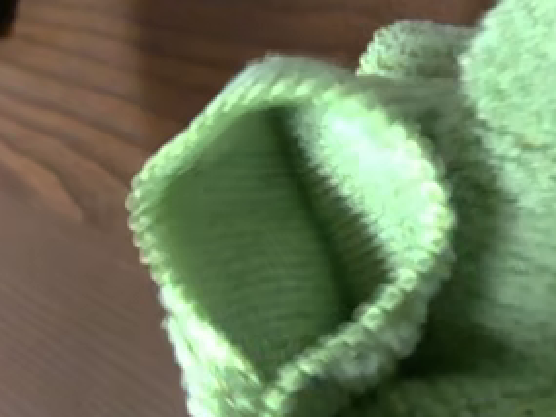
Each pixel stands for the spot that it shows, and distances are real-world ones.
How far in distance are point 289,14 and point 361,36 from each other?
2.7cm

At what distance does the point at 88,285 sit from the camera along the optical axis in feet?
0.725

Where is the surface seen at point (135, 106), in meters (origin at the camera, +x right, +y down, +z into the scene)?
(-0.048, -0.035, 0.223)

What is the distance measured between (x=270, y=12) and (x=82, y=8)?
0.097 meters

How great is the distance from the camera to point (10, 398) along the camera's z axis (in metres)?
0.237

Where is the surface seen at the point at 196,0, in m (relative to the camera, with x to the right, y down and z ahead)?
(-0.026, -0.068, 0.213)

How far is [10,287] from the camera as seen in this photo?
0.250 m

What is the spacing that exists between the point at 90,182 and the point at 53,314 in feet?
0.161

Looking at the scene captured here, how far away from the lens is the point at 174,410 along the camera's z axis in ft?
0.611

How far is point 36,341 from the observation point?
0.233 m

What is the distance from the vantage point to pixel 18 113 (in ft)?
0.880

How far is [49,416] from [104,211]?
0.074 m

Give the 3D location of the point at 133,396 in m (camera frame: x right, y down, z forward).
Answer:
(-0.045, 0.059, 0.198)

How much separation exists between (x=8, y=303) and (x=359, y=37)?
16.9cm

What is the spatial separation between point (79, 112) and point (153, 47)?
4.2 cm

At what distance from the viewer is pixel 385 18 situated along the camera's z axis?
0.546ft

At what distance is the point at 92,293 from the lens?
21.9 centimetres

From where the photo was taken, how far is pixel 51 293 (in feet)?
0.764
